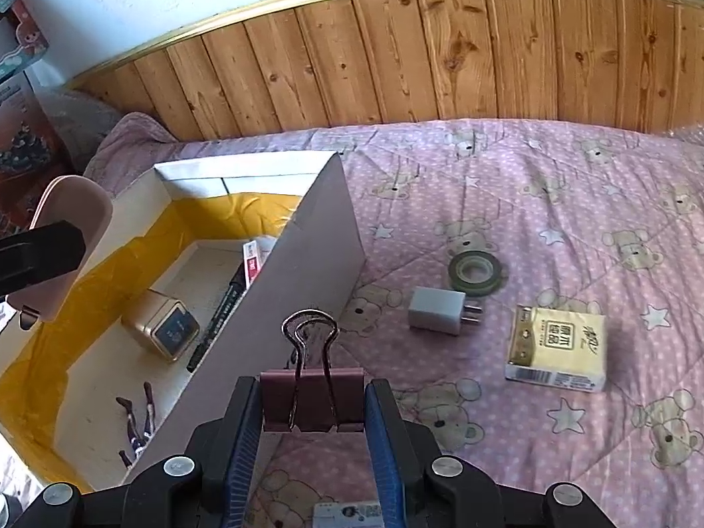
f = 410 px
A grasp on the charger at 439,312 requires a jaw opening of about 3.4 centimetres.
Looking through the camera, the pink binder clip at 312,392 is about 12.1 centimetres away.
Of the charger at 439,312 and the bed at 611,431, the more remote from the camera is the charger.
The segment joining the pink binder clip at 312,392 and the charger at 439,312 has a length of 20.9 centimetres.
